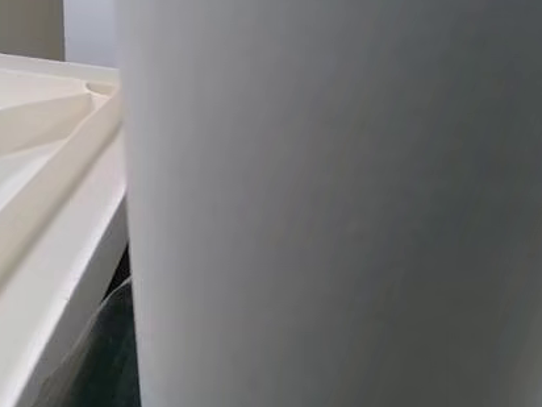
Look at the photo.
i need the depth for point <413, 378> Approximately 5.3 cm.
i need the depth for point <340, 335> Approximately 5.1 cm.
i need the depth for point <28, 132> Approximately 37.6 cm.
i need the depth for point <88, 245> Approximately 25.9 cm.
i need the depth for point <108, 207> Approximately 29.9 cm.
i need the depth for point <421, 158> Approximately 4.6 cm.
